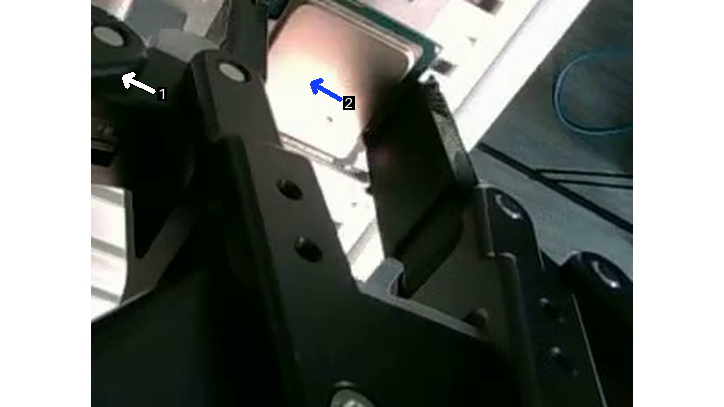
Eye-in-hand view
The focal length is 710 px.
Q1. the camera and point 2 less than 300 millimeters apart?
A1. Yes.

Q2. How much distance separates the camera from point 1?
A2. 99 millimeters.

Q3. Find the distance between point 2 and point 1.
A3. 56 millimeters.

